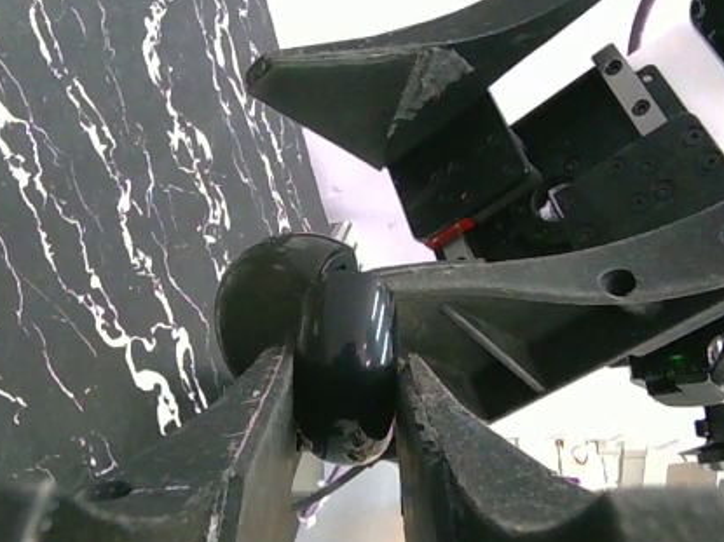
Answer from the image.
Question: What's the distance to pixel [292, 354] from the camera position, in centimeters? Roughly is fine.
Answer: 14

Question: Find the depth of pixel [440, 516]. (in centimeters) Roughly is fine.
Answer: 8

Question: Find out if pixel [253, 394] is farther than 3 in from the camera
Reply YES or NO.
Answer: YES

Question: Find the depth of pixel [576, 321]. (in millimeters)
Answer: 201

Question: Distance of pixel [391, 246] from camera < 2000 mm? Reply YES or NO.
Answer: YES

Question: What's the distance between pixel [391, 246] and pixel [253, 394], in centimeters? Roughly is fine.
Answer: 72

